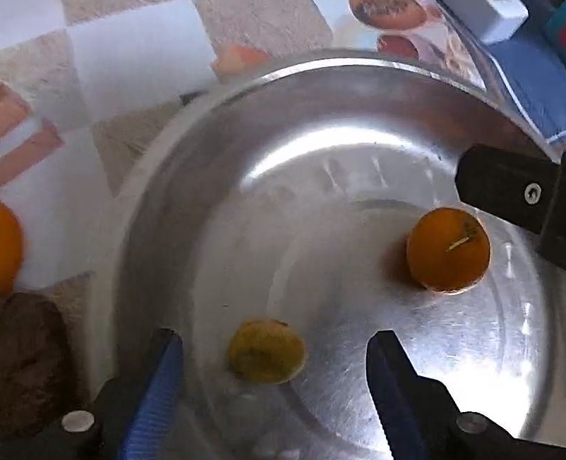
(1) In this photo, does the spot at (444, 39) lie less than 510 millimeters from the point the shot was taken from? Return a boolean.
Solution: True
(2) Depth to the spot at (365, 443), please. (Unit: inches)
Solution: 6.1 inches.
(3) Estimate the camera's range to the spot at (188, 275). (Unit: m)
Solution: 0.157 meters.
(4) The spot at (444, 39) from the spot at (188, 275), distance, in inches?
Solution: 8.0 inches.
